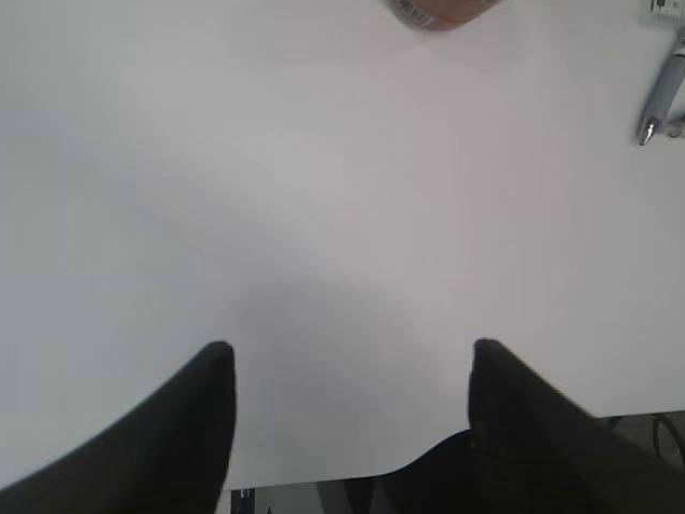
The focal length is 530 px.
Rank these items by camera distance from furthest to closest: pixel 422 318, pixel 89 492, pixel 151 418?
pixel 422 318
pixel 151 418
pixel 89 492

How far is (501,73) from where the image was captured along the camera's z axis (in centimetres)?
29.3

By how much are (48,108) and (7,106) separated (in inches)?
0.69

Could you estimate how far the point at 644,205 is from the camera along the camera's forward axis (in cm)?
32.7

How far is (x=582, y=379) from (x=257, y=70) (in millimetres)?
269

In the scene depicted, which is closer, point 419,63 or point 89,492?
point 89,492

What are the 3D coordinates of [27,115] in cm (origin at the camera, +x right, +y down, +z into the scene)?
(-14.8, -6.7, 25.0)

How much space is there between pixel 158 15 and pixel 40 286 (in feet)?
0.472

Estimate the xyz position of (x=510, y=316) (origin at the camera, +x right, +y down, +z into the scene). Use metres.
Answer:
(0.101, 0.036, 0.321)

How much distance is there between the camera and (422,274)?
305 mm

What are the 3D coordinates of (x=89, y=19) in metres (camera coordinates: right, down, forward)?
(-0.119, -0.111, 0.248)

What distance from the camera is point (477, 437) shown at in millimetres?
115

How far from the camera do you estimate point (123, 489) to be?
6.7 cm

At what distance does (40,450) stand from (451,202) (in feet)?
0.832

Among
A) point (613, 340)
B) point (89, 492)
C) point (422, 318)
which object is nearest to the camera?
point (89, 492)

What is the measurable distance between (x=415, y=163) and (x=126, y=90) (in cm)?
15.2

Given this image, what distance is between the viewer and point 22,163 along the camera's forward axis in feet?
0.830

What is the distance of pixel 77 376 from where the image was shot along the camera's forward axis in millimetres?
276

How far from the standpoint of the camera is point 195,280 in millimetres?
279

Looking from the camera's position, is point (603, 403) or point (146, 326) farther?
point (603, 403)

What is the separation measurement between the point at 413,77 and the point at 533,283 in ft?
0.463

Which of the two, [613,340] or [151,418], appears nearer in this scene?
[151,418]

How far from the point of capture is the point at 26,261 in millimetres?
261
